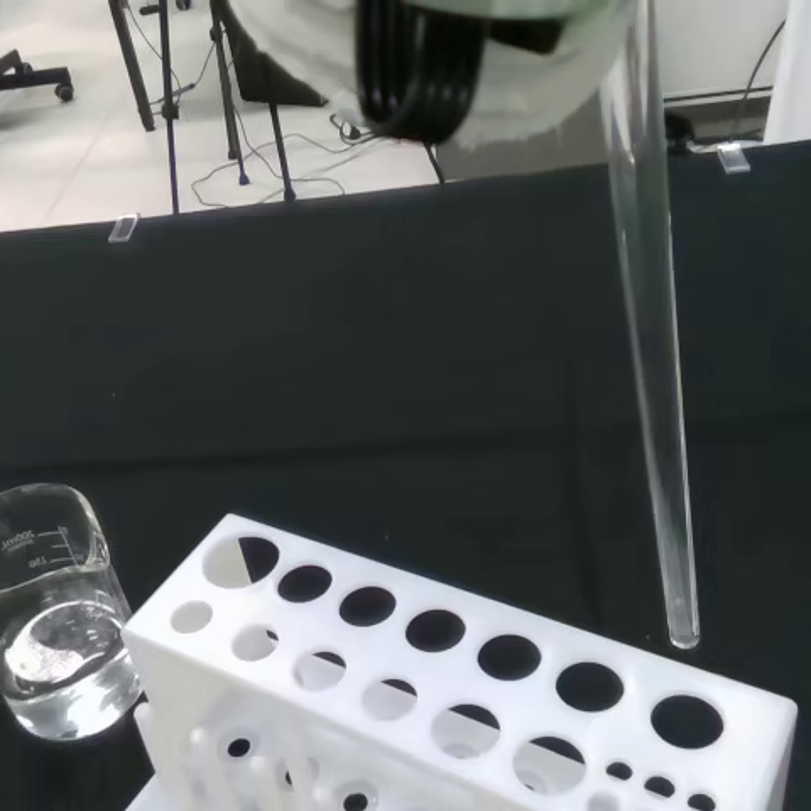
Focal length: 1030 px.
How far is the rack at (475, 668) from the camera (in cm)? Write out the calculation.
Physical size: about 20.3 cm
Opposite edges: (134, 662), (680, 662)
Size in pixels = 680 - 134 = 546 px
Distance = focal length * physical size / size in pixels = 1030 * 20.3 / 546 = 38.3 cm
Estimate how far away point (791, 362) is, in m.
0.608
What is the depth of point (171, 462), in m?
0.621
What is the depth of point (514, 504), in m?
0.547
